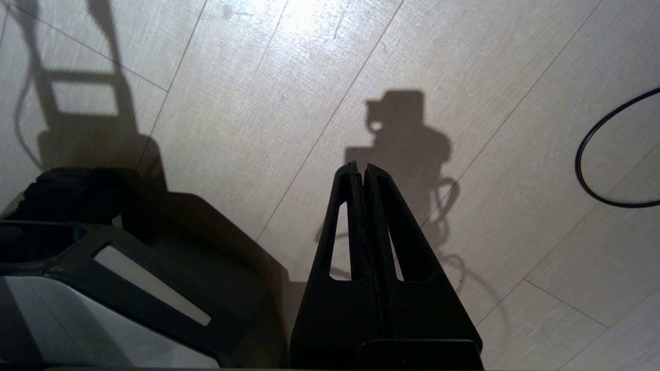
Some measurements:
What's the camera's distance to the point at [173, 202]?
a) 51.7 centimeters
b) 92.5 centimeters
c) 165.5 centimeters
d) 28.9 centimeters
a) 51.7 centimeters
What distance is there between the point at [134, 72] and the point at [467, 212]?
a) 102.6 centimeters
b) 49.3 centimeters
b) 49.3 centimeters
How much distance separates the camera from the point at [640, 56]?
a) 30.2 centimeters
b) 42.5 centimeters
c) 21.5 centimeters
b) 42.5 centimeters
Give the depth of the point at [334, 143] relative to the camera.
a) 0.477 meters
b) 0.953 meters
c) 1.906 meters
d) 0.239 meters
a) 0.477 meters
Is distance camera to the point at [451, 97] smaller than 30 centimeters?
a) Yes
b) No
b) No
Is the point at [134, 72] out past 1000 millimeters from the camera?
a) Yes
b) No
b) No
